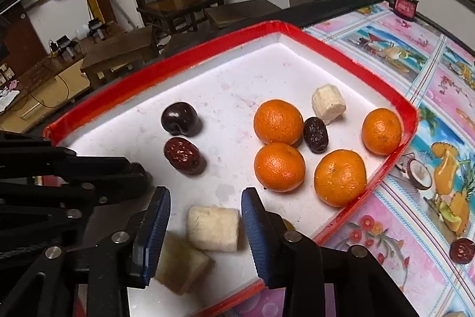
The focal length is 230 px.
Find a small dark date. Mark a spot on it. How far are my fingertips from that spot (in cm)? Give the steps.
Where the fingertips would meet: pixel (206, 197), depth ≈ 12.9 cm
Small dark date: pixel (182, 154), depth ≈ 15.8 cm
Forward = object depth − fingertip depth = 15.8 − 12.9 = 2.9 cm
Right of the fingertips ≈ -1.6 cm
Down from the fingertips ≈ -2.3 cm
Straight-line distance = √(forward² + right² + down²) = √(2.9² + (-1.6)² + (-2.3)²) = 4.0 cm
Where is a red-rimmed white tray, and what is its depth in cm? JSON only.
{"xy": [226, 76], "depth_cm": 23.7}
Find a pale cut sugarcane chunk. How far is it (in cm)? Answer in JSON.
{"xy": [213, 229], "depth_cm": 11.9}
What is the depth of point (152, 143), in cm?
19.3
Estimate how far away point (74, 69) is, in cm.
133.0
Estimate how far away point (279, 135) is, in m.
0.148
